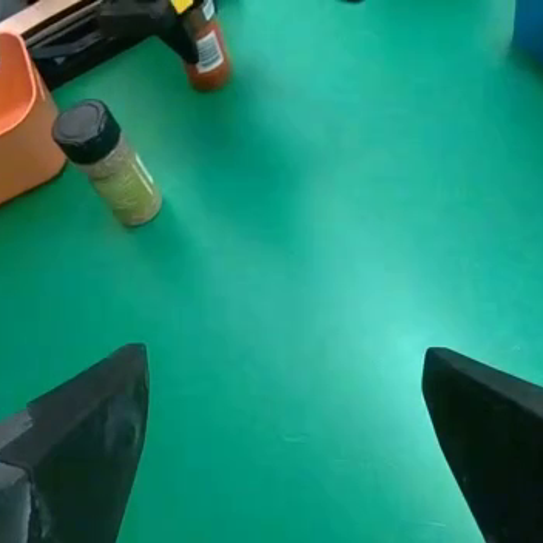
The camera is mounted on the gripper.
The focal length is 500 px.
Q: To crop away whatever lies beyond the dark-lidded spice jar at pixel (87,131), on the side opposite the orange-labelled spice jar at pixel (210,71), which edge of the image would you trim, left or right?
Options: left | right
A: left
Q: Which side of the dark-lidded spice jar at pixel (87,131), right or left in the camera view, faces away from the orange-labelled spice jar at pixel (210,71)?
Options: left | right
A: left
